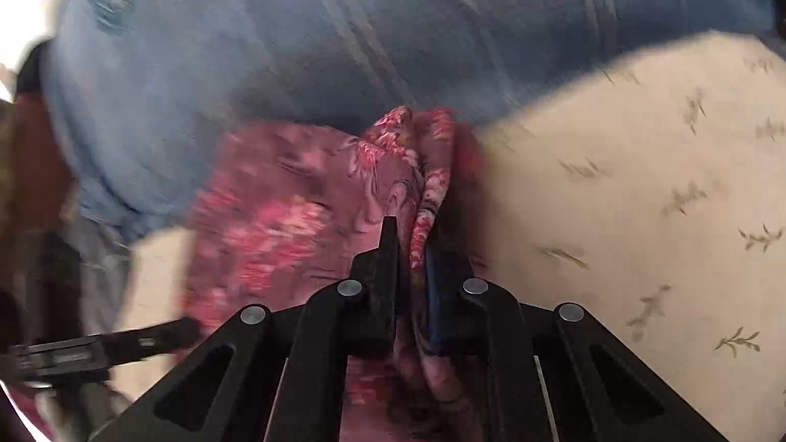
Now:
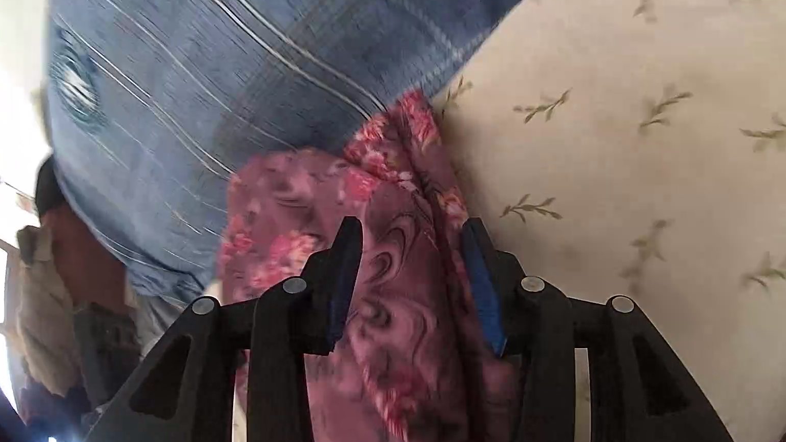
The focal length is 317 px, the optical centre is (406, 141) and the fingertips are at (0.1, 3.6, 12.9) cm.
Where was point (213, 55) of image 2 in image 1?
[278, 7]
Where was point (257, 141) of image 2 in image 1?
[279, 108]
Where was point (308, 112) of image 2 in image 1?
[345, 98]
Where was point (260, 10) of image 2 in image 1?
out of view
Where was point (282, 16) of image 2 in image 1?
[372, 0]
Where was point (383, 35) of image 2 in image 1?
[453, 56]
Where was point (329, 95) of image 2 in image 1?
[375, 90]
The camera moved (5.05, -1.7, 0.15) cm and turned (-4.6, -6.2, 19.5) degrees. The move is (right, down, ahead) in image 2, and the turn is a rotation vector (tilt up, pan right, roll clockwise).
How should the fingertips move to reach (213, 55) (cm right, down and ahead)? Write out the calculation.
In image 1: (278, 7)
Lens distortion: too large to triangulate
Depth by eye ≈ 22.2 cm
Right of the camera ≈ -16.1 cm
Down from the camera ≈ -7.2 cm
Offset = (right, down, depth) − fingertips = (-16.1, -7.2, 22.2) − (0.1, 3.6, 12.9) = (-16.2, -10.8, 9.3) cm
Would the fingertips close on that exact spot? no
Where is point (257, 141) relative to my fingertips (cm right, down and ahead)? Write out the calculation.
In image 1: (279, 108)
Lens distortion: too large to triangulate
Depth by eye ≈ 27.3 cm
Right of the camera ≈ -13.9 cm
Down from the camera ≈ 0.0 cm
Offset = (right, down, depth) − fingertips = (-13.9, 0.0, 27.3) − (0.1, 3.6, 12.9) = (-14.0, -3.6, 14.4) cm
Would the fingertips close on that exact spot? no
